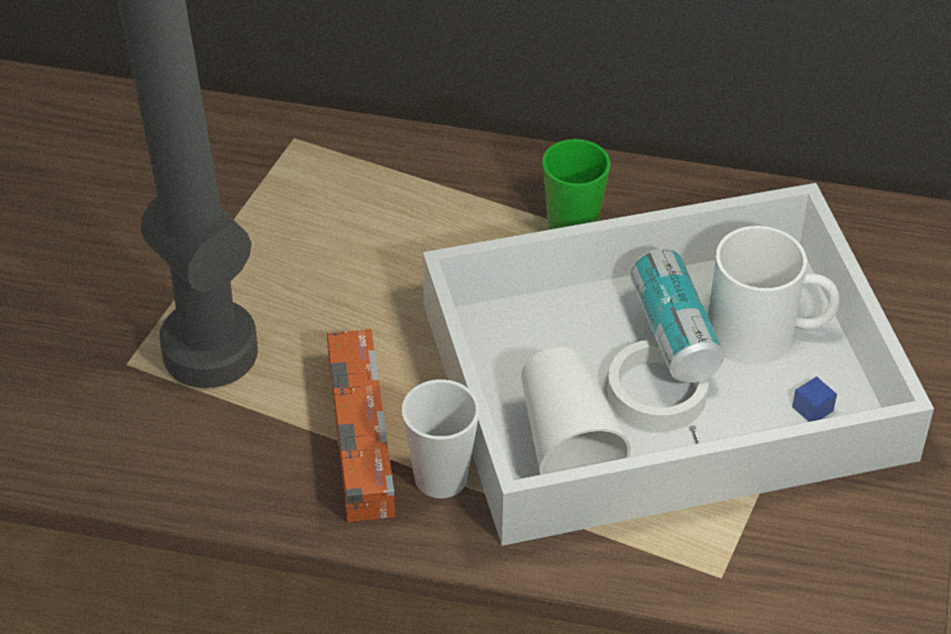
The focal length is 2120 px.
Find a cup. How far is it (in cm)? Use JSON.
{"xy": [440, 435], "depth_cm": 193.6}
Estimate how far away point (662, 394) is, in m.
2.009
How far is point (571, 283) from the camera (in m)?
2.100
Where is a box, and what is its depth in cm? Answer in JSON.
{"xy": [360, 426], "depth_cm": 193.1}
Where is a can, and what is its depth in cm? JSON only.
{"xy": [677, 316], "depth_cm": 197.4}
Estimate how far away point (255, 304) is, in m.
2.086
